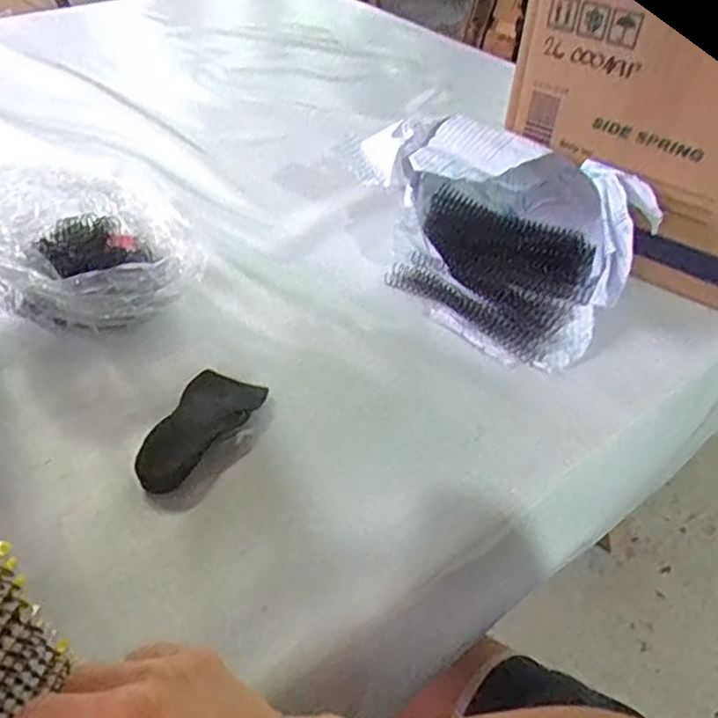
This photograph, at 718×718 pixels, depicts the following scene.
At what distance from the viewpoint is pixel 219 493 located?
0.467 metres

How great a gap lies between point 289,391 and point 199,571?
0.158 metres

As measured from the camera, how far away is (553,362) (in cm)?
56.2

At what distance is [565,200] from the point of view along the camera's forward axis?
2.046 ft

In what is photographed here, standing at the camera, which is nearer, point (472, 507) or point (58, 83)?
point (472, 507)

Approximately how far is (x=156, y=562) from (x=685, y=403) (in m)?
0.443

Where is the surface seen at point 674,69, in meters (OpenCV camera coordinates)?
(0.245, -0.225, 0.524)

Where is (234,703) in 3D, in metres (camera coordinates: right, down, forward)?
(-0.044, 0.123, 0.241)

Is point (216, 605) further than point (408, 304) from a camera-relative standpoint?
No

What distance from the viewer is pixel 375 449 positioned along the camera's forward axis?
493mm

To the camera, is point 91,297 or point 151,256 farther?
point 151,256

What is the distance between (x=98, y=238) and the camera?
57.9 centimetres

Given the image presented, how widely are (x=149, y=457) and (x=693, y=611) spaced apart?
1168mm

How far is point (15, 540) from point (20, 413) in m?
0.120

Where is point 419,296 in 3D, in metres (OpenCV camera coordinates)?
(0.056, -0.057, 0.623)

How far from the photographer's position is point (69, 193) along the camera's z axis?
56.7 cm

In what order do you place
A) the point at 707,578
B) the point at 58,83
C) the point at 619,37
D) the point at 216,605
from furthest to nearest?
1. the point at 707,578
2. the point at 58,83
3. the point at 619,37
4. the point at 216,605

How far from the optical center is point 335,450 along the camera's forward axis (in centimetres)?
49.2

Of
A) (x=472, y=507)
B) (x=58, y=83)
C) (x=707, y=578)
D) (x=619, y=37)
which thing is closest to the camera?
(x=472, y=507)

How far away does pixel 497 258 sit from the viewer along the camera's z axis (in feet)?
2.083

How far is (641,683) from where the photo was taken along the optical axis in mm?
1145

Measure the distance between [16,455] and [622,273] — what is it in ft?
1.632

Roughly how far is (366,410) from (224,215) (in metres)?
0.308
